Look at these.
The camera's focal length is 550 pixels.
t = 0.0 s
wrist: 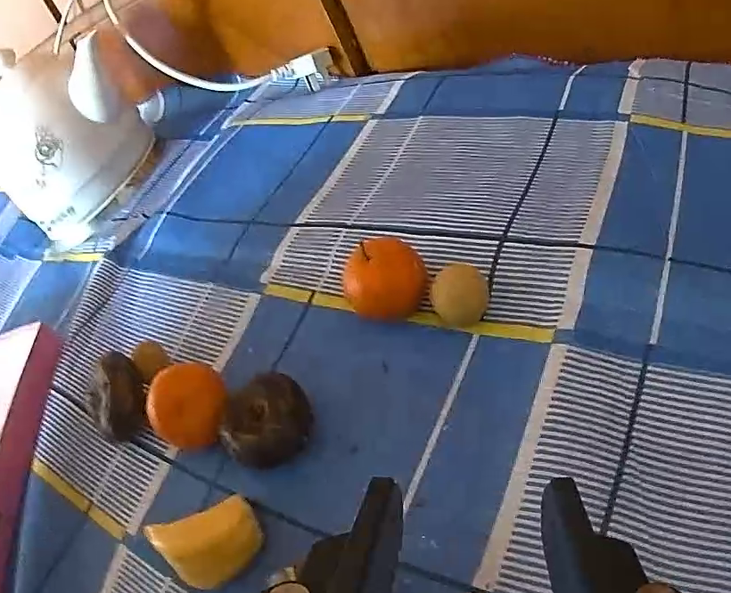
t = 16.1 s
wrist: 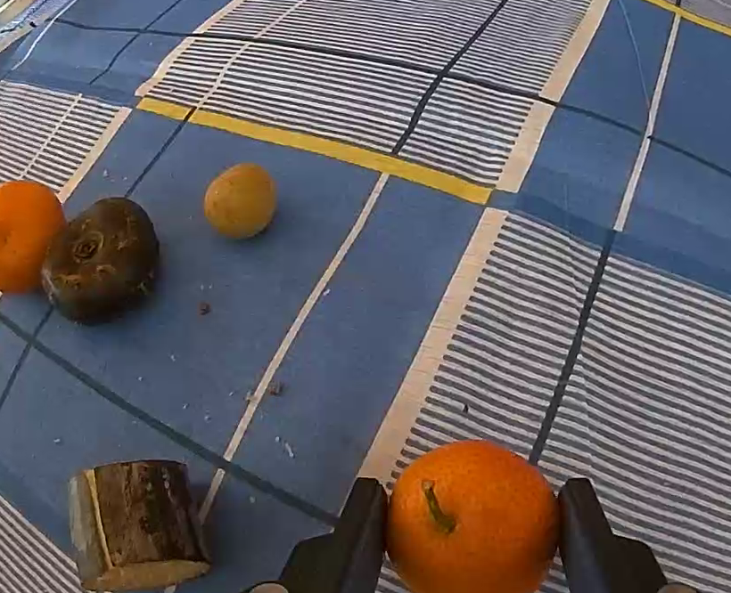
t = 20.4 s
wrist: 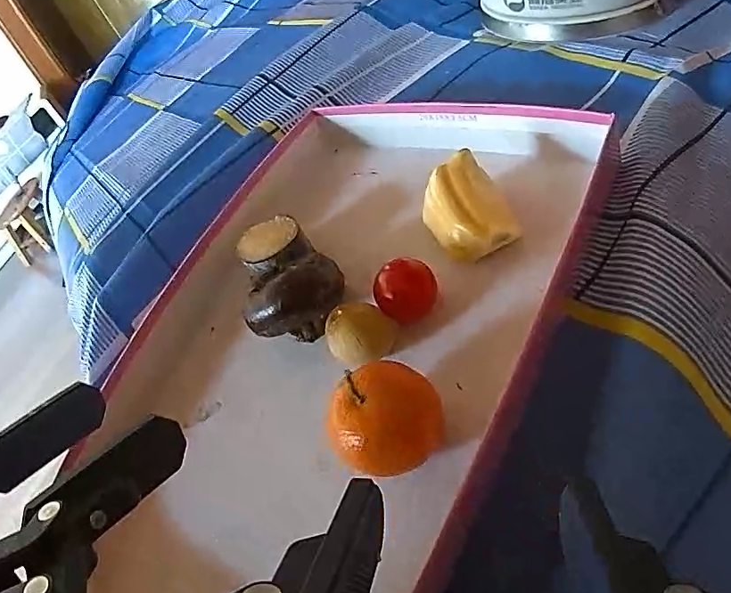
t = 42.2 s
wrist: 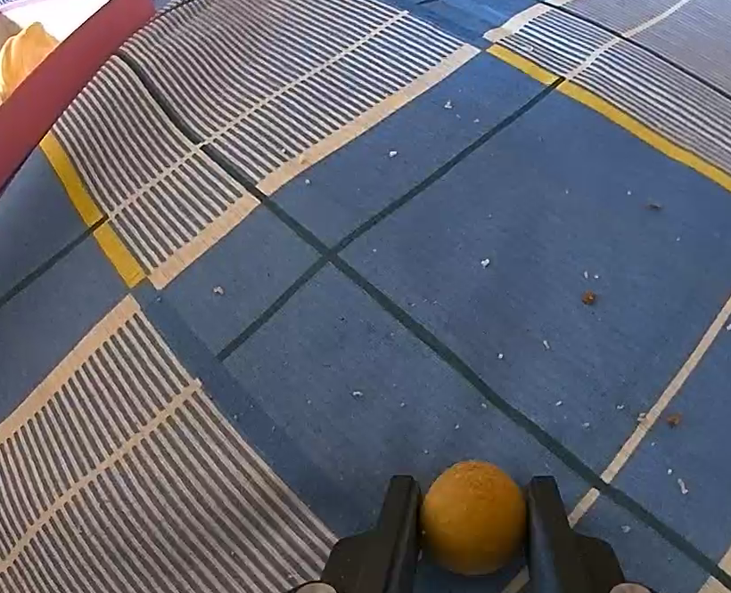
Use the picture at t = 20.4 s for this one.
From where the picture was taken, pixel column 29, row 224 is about 1.759 m away.
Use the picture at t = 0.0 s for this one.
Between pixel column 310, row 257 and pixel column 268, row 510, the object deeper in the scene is pixel column 310, row 257.
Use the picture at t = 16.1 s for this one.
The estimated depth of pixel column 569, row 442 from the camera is 0.132 m.
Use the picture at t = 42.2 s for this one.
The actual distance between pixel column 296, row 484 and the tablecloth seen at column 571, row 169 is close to 0.127 m.
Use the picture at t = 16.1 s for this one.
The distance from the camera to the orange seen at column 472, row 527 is 0.100 m.
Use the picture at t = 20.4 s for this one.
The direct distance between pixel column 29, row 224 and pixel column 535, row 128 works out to 2.031 m.
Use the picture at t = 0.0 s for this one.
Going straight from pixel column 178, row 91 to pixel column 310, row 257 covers 0.391 m.
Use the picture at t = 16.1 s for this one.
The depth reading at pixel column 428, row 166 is 0.182 m.
